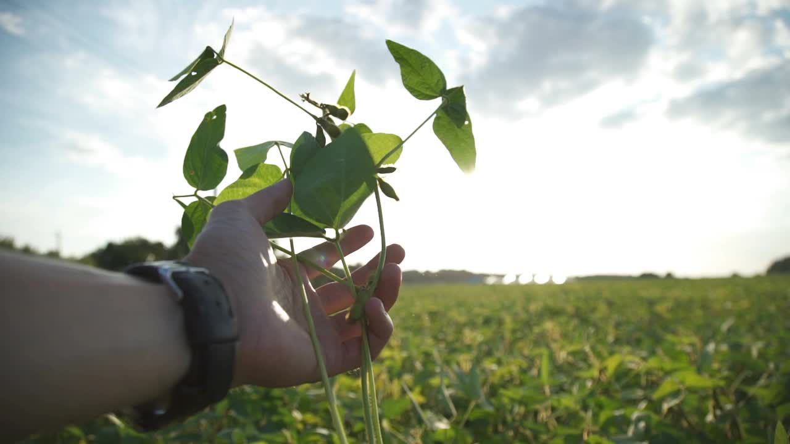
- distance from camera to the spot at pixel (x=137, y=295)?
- 26.7 cm.
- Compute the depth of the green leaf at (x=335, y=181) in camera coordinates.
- 28.3 cm.
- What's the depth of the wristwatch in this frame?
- 26.7 cm.
